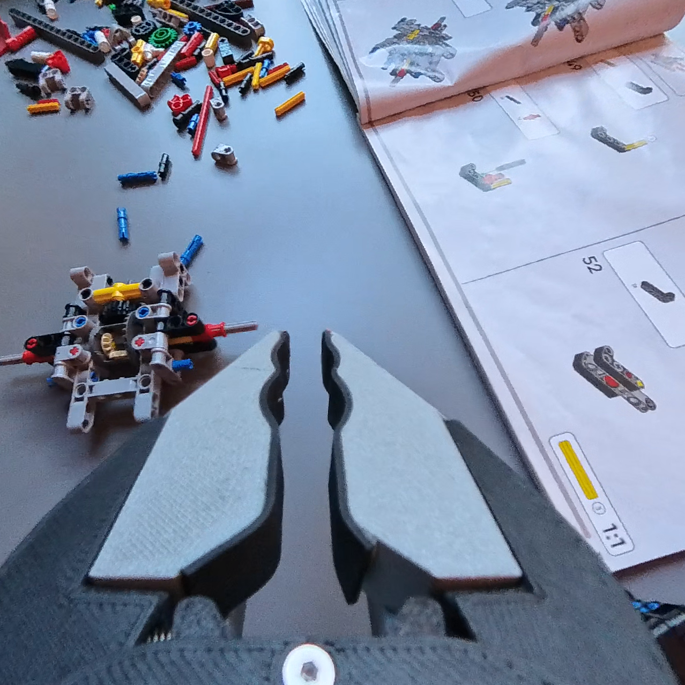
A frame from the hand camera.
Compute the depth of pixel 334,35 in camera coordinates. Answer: About 30.9 cm
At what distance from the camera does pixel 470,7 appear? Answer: About 30.4 cm
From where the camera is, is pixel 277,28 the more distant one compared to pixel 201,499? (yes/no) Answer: Yes
